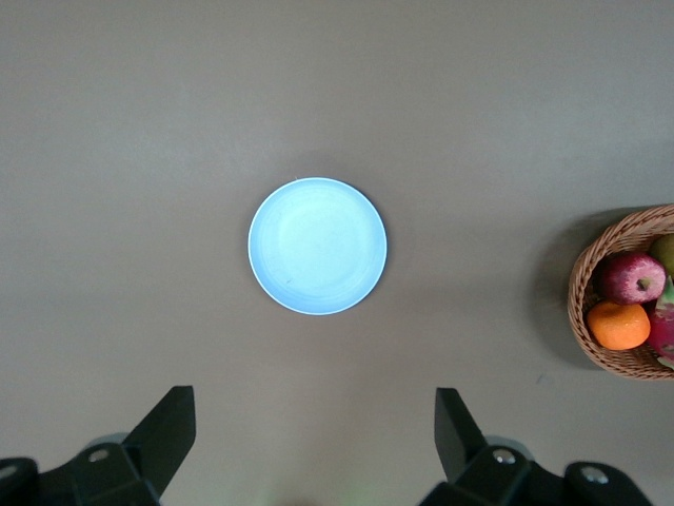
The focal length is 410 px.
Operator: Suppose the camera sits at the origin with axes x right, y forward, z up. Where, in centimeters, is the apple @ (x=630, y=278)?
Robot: (37.4, 52.1, -2.7)
